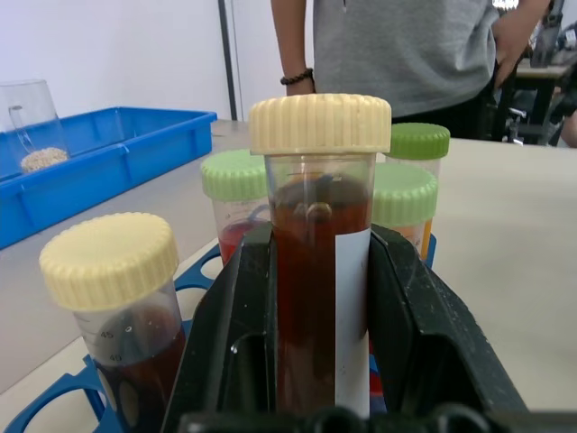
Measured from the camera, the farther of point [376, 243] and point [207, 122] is point [207, 122].
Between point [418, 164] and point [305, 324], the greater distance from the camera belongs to point [418, 164].
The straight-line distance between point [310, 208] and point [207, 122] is 494 mm.
